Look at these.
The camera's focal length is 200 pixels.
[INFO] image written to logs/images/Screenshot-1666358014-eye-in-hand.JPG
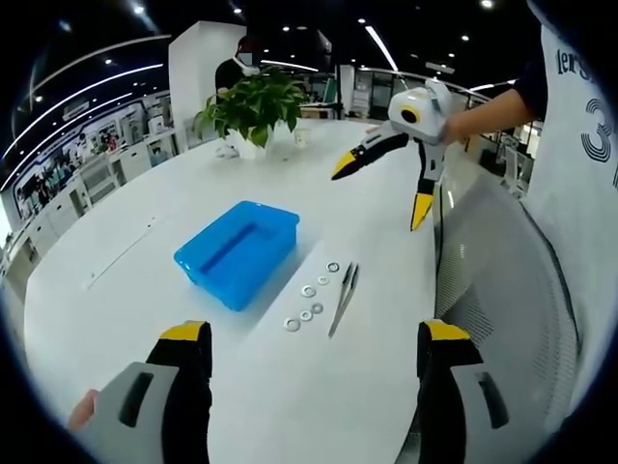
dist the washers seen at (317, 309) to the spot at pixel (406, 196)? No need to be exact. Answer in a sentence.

The real-world distance between the washers seen at (317, 309) and the spot at pixel (406, 196) is approximately 0.39 m.

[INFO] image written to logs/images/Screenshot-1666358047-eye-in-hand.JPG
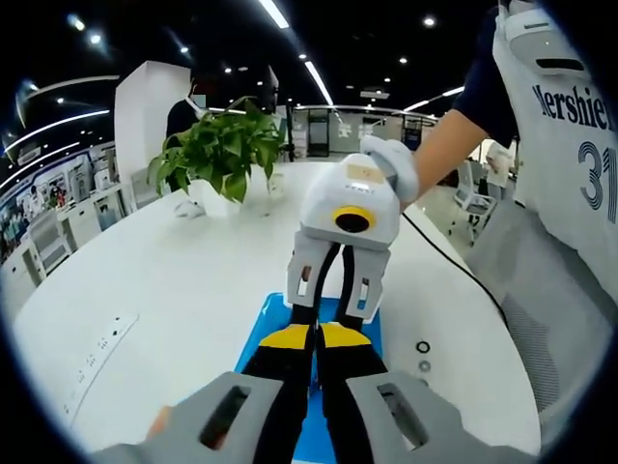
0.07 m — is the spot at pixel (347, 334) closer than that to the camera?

No.

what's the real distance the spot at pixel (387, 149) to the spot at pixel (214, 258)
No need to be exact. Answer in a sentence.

A string stretched from the spot at pixel (387, 149) to the spot at pixel (214, 258) would measure 0.37 m.

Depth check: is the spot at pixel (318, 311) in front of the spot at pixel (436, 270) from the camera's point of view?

Yes.

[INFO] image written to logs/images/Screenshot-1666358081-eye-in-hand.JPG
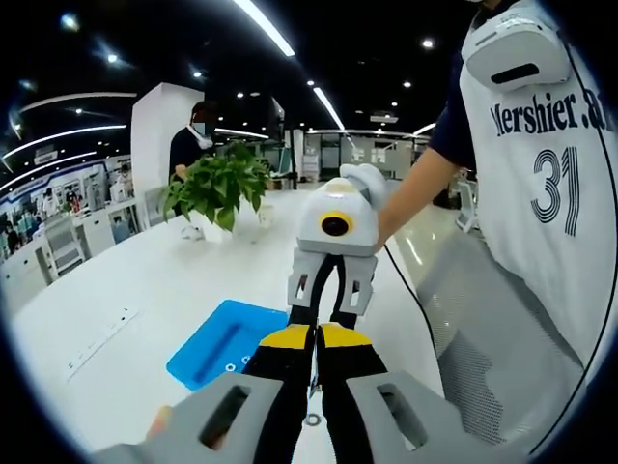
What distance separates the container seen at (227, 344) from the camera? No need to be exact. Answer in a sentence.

The container seen at (227, 344) lies at roughly 0.27 m from the camera.

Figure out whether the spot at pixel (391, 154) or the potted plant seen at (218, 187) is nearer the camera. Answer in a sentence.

Comparing the potted plant seen at (218, 187) and the spot at pixel (391, 154), the smaller distance from the camera belongs to the potted plant seen at (218, 187).

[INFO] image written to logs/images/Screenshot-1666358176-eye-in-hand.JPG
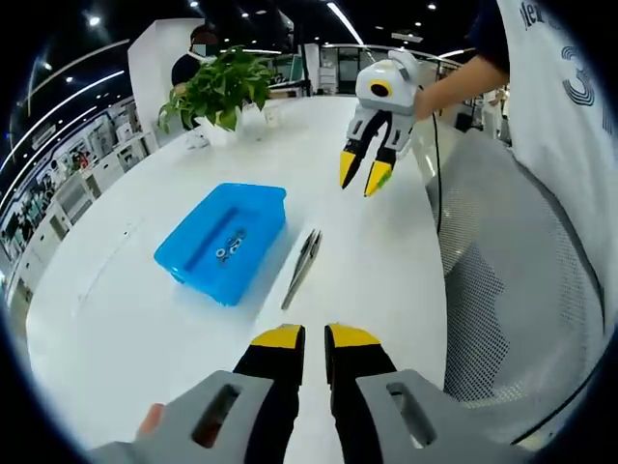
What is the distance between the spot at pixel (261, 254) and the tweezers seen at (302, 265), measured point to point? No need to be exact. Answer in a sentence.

The distance from the spot at pixel (261, 254) to the tweezers seen at (302, 265) is 0.06 m.

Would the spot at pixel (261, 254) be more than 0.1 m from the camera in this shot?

Yes.

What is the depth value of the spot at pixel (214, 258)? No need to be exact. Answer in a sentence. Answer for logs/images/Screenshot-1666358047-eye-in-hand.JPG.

The spot at pixel (214, 258) is at a depth of 0.38 m.

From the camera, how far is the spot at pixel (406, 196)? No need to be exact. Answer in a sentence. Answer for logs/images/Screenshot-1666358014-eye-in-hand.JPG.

The camera is separated from the spot at pixel (406, 196) by 0.49 m.

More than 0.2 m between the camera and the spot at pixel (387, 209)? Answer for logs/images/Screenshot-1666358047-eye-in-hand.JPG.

No.

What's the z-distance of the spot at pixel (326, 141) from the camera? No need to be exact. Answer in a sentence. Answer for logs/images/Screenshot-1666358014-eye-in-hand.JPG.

Measured from the camera, the spot at pixel (326, 141) is 0.92 m away.

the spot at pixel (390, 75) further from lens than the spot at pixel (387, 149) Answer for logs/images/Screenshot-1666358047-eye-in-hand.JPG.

Yes.

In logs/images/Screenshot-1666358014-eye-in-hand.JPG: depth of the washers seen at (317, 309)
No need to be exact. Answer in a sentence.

The camera is separated from the washers seen at (317, 309) by 0.25 m.

